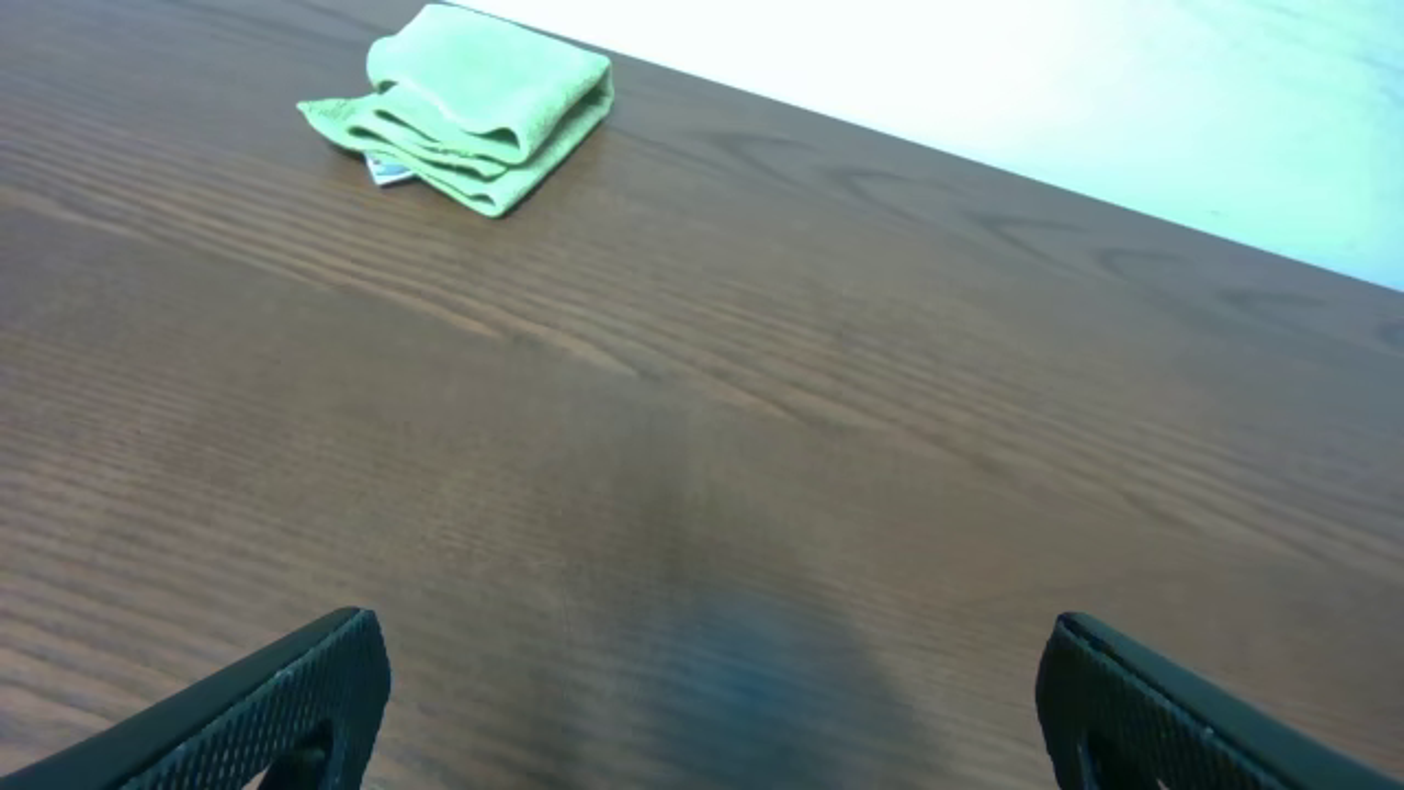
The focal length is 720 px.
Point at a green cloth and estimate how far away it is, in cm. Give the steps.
Location: (490, 99)
Opposite edges: (368, 53), (573, 148)
Size in pixels = sqrt((573 - 368)**2 + (148 - 53)**2) = 226 px
Real size ~ 12.5 cm
Distance from the camera = focal length * real size / size in pixels = 720 * 12.5 / 226 = 39.8 cm
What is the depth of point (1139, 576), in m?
0.308
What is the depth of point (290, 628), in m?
0.211
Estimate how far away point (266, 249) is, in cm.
31.8
